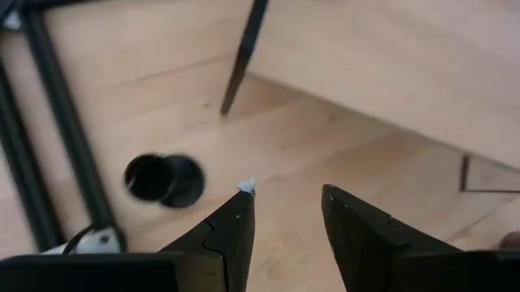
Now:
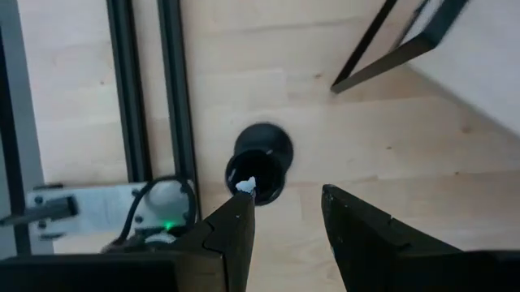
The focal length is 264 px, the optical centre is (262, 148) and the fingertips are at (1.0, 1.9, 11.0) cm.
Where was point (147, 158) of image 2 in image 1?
[55, 222]
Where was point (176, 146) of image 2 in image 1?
[87, 199]
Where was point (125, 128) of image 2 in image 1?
[25, 198]
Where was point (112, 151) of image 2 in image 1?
[10, 231]
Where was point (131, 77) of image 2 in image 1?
[18, 146]
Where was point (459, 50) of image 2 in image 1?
[277, 56]
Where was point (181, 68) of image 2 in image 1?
[75, 125]
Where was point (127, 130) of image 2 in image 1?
[27, 199]
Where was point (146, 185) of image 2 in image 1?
[67, 243]
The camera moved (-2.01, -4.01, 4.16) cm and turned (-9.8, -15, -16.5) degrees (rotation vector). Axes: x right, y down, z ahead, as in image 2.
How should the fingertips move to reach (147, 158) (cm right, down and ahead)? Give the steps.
Match in image 1: (55, 222)
Lens distortion: small
Corrected for the turn = (55, 222) rotated by (9.8, 15, 16.5) degrees = (147, 126)
Parallax in y = 126 - 158 = -32 px
Pixels from centre = 126 - 148 = -22 px
Depth = (focal length × move down - pixels from centre × move ahead) / parallax = (264 × (-4.01) - (-22) × 4.16) / (-32) = (-1058.64 - (-91.52)) / (-32) = -967.12 / (-32) = 30.2 cm
Right of the camera = (x - centre x) × depth / focal length = (147 - 262) × 30.2 / 264 = -13.2 cm
Down from the camera = (y - centre y) × depth / focal length = (158 - 148) × 30.2 / 264 = 1.1 cm
Offset = (right, down, depth) - fingertips = (-13.2, 1.1, 30.2) - (1.0, 1.9, 11.0) = (-14.2, -0.8, 19.2) cm
Between the fingers? no
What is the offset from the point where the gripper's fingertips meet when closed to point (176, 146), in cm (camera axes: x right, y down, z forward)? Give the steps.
Match in image 1: (87, 199)
Lens distortion: small
Corrected for the turn = (87, 199) rotated by (9.8, 15, 16.5) degrees = (173, 114)
Parallax in y = 114 - 146 = -32 px
Pixels from centre = 114 - 148 = -34 px
Depth = (focal length × move down - pixels from centre × move ahead) / parallax = (264 × (-4.01) - (-34) × 4.16) / (-32) = (-1058.64 - (-141.44)) / (-32) = -917.2 / (-32) = 28.7 cm
Right of the camera = (x - centre x) × depth / focal length = (176 - 262) × 28.7 / 264 = -9.3 cm
Down from the camera = (y - centre y) × depth / focal length = (146 - 148) × 28.7 / 264 = -0.2 cm
Offset = (right, down, depth) - fingertips = (-9.3, -0.2, 28.7) - (1.0, 1.9, 11.0) = (-10.3, -2.1, 17.7) cm
Between the fingers? no
